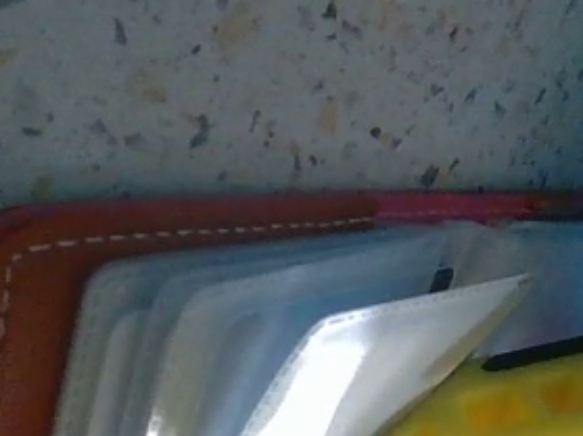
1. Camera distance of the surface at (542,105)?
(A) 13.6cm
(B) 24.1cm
(A)
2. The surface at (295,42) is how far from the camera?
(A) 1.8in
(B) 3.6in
(B)
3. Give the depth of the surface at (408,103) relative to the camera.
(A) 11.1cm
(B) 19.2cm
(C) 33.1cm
(A)
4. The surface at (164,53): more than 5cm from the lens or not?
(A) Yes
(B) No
(A)
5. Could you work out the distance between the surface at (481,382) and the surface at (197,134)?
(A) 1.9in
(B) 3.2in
(B)
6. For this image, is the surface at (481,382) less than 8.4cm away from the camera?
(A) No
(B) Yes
(A)
